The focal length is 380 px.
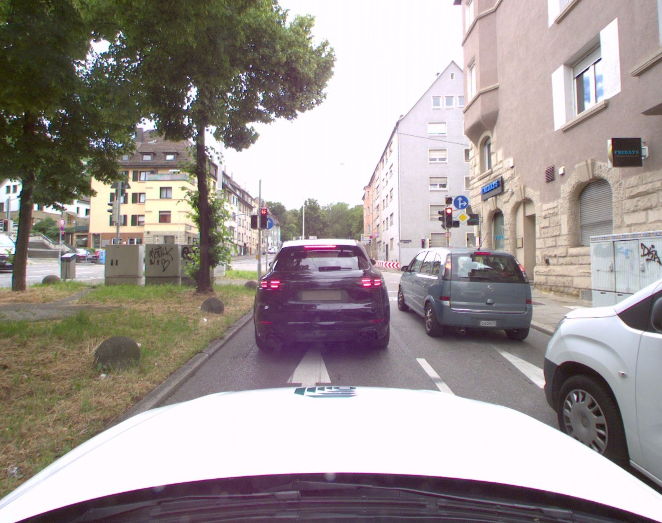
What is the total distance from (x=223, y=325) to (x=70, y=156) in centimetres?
600

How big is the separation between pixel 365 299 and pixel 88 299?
7.46 meters

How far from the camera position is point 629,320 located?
101 inches

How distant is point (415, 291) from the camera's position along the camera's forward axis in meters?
7.82

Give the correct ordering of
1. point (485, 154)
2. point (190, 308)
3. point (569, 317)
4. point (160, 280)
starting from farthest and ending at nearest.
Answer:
point (485, 154), point (160, 280), point (190, 308), point (569, 317)

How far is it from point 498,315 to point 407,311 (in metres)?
3.07

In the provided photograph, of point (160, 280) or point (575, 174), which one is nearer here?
point (575, 174)

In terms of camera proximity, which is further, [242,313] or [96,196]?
[96,196]

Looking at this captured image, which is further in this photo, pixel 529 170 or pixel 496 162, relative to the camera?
pixel 496 162

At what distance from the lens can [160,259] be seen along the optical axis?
1249cm

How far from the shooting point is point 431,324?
670 cm

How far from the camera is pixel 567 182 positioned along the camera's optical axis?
1082 cm

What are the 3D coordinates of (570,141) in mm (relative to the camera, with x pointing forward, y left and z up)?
(10651, -6712, 3346)

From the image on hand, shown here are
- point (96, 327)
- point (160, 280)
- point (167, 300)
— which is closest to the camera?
point (96, 327)

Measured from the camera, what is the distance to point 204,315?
24.5 feet

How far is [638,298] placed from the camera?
2.24 meters

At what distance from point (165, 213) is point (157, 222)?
1.42 metres

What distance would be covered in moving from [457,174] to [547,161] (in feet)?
83.9

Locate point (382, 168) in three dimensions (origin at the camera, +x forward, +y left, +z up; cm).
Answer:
(4915, -676, 1210)

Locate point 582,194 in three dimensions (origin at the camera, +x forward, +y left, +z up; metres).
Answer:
(10.62, -6.97, 1.85)

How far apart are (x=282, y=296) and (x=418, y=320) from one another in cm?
393

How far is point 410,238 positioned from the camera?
36.2 meters

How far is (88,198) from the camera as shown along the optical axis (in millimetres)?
9428
